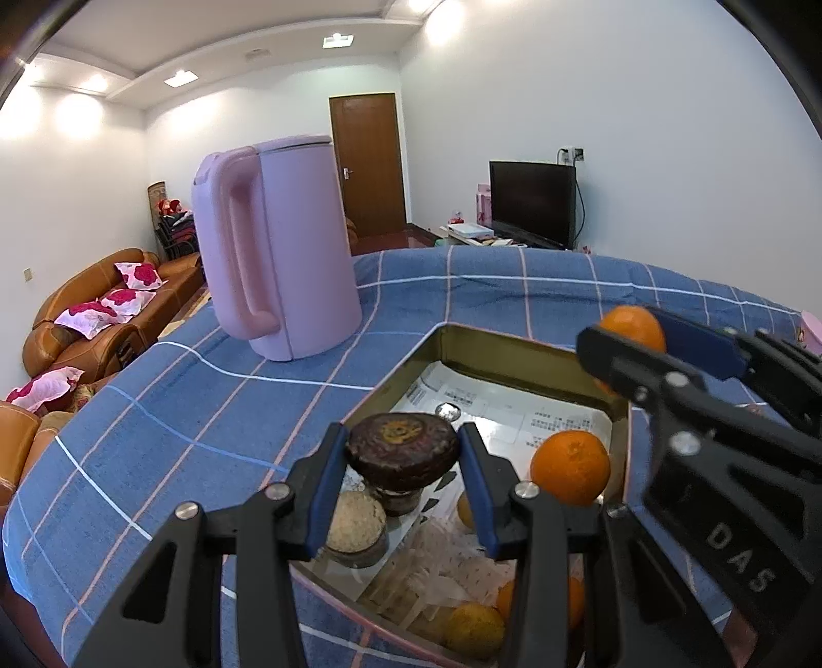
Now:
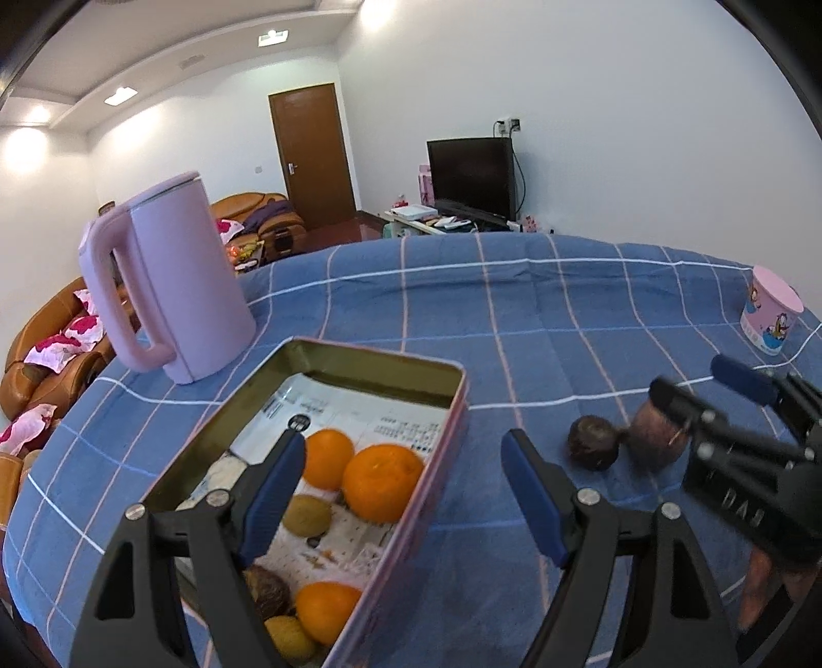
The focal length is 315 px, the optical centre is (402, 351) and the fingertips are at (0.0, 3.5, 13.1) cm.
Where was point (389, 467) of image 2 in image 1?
[588, 450]
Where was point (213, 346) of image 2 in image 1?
[322, 324]
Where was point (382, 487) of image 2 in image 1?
[588, 468]
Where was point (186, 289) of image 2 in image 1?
[307, 255]
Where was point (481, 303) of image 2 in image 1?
[595, 320]
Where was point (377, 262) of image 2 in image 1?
[499, 266]
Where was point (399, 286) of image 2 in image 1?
[522, 292]
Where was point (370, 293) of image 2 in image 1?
[491, 295]
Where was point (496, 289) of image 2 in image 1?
[607, 308]
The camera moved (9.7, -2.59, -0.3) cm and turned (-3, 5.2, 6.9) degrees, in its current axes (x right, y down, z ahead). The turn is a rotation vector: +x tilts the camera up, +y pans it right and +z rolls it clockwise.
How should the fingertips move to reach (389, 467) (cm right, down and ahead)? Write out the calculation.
Same point in image 1: (588, 450)
Lens distortion: too large to triangulate
Depth by eye ~ 15.3 cm
Right of the camera ~ -0.7 cm
Down from the camera ~ 5.9 cm
Offset = (right, down, depth) - fingertips = (-0.7, 5.9, 15.3) - (0.0, 3.5, 13.1) = (-0.7, 2.4, 2.2) cm
If I closed now, would that point be between the fingertips? no
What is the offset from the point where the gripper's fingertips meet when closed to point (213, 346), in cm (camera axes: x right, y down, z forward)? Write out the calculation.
Same point in image 1: (322, 324)
Lens distortion: too large to triangulate
Depth by eye ~ 30.0 cm
Right of the camera ~ -20.6 cm
Down from the camera ~ -0.6 cm
Offset = (right, down, depth) - fingertips = (-20.6, -0.6, 30.0) - (0.0, 3.5, 13.1) = (-20.6, -4.1, 16.9) cm
If I closed now, would that point be between the fingertips? no
